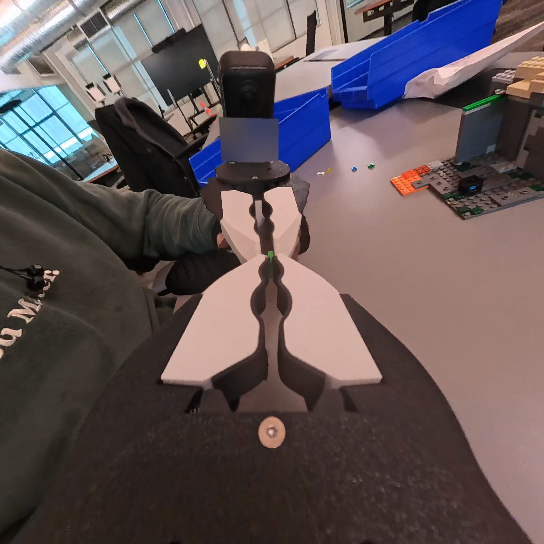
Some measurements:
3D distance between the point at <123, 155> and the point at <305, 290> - 1.401 meters
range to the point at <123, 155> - 1.127 meters
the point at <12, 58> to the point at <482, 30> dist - 7.082 meters
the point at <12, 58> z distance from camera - 4.097 meters
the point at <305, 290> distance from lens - 0.097 meters
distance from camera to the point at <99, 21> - 4.597 meters
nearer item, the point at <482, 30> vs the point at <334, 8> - The point at <482, 30>
